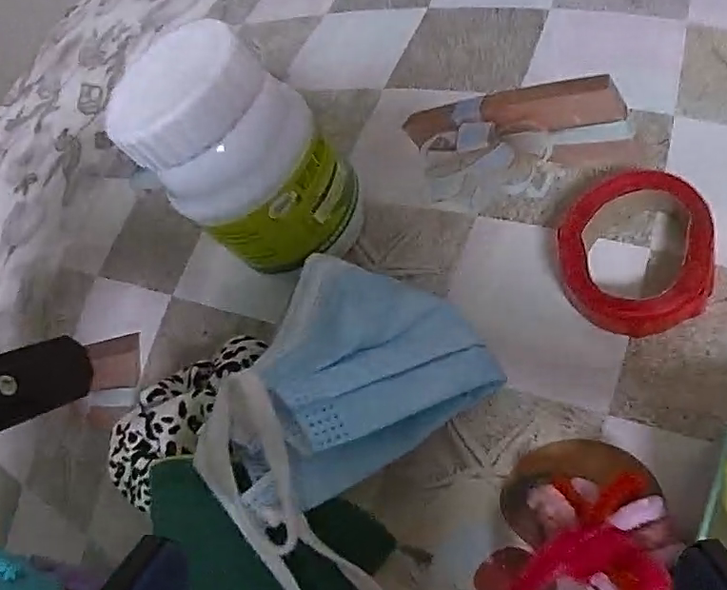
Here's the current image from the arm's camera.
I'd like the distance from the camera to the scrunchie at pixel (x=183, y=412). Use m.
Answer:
0.19
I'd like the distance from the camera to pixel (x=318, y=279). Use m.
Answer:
0.19
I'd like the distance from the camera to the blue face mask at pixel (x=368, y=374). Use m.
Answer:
0.16
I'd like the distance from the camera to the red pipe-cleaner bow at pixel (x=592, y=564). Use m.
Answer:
0.13
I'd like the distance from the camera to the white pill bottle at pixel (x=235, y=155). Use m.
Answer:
0.17
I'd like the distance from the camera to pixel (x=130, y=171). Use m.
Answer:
0.33
